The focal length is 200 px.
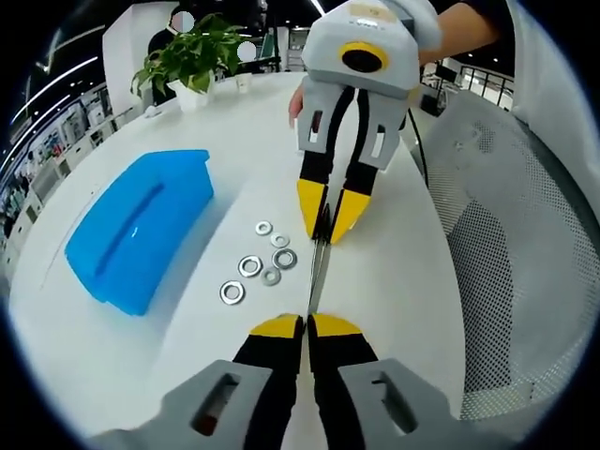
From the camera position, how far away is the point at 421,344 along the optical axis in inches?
4.13

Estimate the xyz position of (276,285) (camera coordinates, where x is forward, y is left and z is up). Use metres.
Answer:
(0.138, 0.020, -0.043)

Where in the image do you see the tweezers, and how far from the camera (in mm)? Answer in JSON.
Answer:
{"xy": [314, 276], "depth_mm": 145}

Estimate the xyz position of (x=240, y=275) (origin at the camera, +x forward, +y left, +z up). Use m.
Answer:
(0.143, 0.048, -0.038)

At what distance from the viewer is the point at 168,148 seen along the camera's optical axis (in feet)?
0.991

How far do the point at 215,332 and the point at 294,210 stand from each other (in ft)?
0.422

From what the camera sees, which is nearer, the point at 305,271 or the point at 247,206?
the point at 305,271

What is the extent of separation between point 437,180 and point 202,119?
53.1 centimetres

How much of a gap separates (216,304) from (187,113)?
0.629 meters

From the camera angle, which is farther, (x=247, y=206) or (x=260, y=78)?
(x=260, y=78)

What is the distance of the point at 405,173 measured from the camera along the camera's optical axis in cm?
24.5

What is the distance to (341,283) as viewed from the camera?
140 mm

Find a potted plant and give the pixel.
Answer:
(192,61)

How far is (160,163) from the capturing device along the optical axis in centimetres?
19.0

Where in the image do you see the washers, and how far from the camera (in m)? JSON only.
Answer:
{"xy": [258, 267], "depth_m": 0.147}

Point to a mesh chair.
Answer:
(525, 235)

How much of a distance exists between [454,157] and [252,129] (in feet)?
1.145

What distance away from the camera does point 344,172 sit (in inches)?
9.30

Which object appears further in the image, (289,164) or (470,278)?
(289,164)

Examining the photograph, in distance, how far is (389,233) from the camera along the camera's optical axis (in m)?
0.173

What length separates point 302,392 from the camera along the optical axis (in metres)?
0.089
